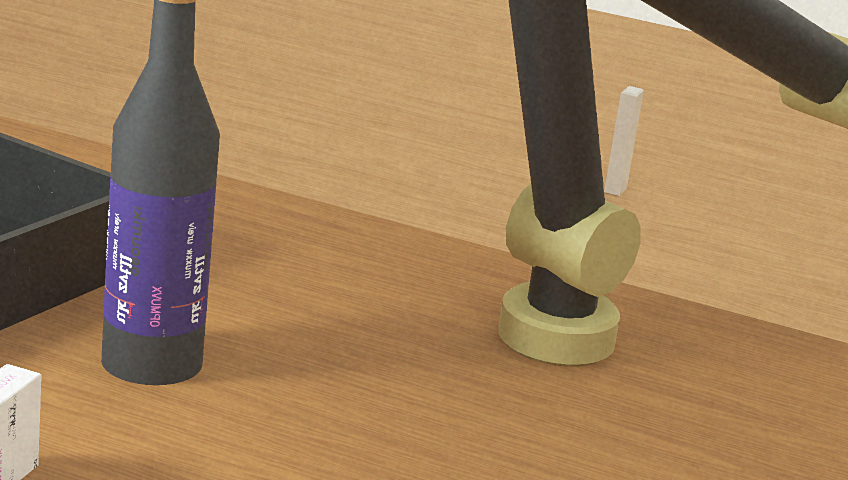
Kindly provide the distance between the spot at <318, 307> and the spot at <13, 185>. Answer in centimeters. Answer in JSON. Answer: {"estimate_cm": 30}
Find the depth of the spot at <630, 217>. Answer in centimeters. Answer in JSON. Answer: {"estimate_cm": 136}
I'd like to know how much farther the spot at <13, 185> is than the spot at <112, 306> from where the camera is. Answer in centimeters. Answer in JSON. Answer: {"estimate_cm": 24}
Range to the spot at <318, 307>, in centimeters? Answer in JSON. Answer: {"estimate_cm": 143}
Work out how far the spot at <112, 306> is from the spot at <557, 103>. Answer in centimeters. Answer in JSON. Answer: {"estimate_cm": 36}
